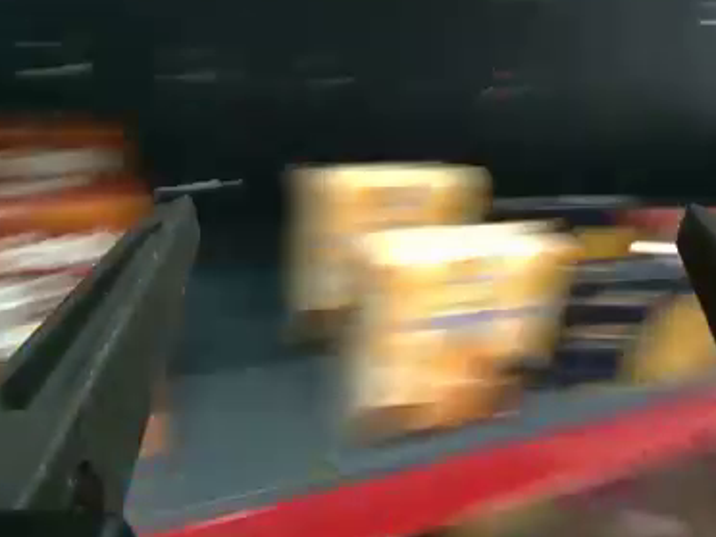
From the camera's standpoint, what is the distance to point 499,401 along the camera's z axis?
0.438 m

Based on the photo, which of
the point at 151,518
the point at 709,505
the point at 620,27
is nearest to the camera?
the point at 151,518

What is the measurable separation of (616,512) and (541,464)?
0.285ft

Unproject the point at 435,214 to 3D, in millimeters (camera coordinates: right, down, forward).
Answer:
(61, -42, 484)

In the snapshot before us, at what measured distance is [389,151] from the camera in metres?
0.621

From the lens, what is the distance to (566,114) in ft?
2.211

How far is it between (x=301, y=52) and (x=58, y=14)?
0.194 meters

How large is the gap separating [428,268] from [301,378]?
160 mm

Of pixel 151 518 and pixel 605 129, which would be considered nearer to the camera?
pixel 151 518

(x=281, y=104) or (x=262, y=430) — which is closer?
(x=262, y=430)

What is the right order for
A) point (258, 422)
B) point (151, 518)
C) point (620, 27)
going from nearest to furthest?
point (151, 518)
point (258, 422)
point (620, 27)

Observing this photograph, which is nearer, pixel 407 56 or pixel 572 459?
pixel 572 459

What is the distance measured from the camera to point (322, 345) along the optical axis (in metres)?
0.507

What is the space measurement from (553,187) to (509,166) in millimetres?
72

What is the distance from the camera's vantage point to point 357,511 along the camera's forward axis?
39.3 cm

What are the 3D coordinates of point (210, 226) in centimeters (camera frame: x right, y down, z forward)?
(-13.6, -4.0, 59.2)

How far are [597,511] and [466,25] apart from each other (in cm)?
43.9

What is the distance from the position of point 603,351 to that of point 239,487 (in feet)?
0.919

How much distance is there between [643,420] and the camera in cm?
47.5

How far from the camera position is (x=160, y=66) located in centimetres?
54.0

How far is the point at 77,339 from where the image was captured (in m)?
0.089

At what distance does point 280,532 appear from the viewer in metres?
0.376

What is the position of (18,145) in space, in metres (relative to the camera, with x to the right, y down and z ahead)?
(-0.247, -0.090, 0.469)
